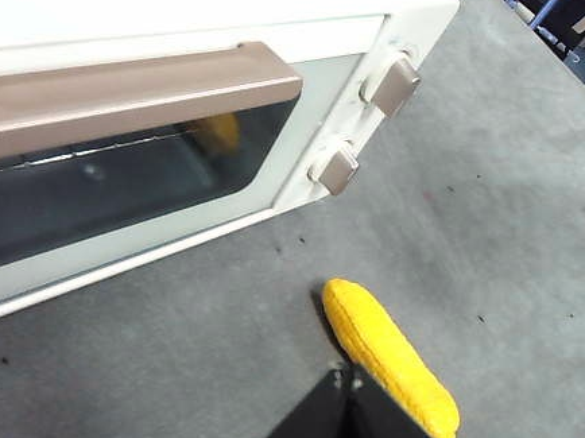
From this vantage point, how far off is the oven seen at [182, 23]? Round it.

9 inches

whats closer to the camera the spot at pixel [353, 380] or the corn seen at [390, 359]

the spot at pixel [353, 380]

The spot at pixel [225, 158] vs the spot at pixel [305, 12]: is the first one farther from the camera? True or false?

true

